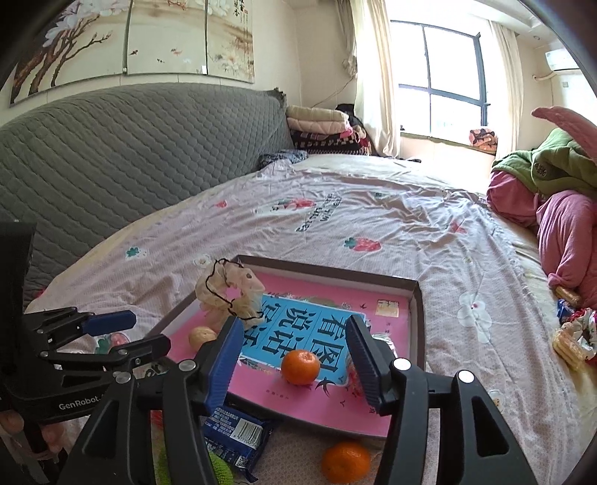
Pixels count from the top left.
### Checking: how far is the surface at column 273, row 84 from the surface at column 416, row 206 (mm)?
about 2002 mm

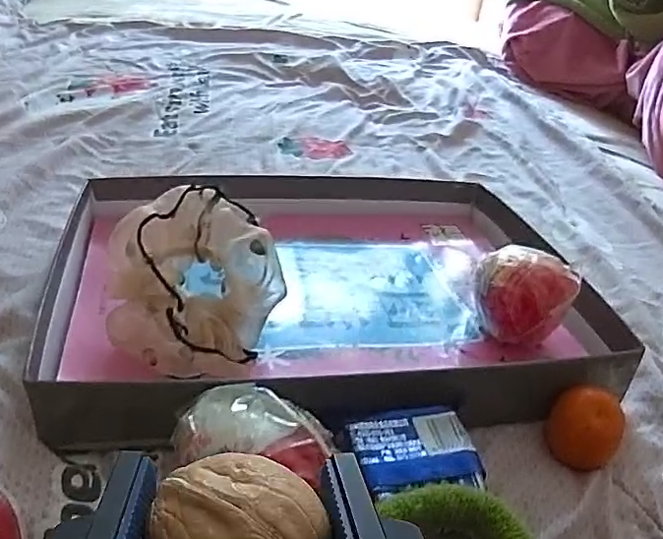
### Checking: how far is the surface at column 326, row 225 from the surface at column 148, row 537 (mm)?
about 352 mm

